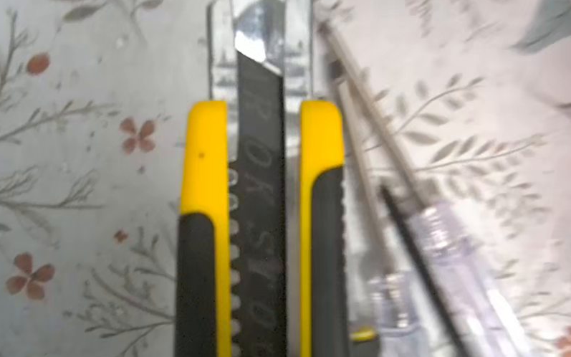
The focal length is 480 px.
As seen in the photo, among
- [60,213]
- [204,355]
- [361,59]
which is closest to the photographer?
[204,355]

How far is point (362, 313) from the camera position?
167 mm

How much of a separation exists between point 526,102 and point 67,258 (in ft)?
0.564

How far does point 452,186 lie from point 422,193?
1.2 cm

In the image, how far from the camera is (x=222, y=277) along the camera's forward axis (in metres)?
0.082

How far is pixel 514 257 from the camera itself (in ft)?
0.589

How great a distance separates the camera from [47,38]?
15.9cm

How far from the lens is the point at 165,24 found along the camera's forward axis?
0.166 meters

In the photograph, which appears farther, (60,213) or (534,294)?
(534,294)

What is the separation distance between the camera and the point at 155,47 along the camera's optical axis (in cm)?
16.4

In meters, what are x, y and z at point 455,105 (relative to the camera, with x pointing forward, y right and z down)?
(0.181, 0.062, -0.024)

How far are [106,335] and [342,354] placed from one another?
3.93 inches

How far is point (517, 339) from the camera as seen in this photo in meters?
0.168

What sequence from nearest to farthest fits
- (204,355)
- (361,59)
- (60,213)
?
(204,355) → (60,213) → (361,59)

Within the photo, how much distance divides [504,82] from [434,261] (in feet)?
0.225

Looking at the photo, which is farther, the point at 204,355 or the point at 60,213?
the point at 60,213

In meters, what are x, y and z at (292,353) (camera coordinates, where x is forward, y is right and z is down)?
(0.085, 0.001, 0.029)

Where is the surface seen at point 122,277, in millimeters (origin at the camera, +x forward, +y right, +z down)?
(156, -54, 31)

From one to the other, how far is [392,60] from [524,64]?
0.170 ft

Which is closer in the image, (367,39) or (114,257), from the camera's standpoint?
(114,257)

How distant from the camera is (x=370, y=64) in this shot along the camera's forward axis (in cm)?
17.7

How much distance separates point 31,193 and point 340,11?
4.75 inches

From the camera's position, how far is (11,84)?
0.155 metres
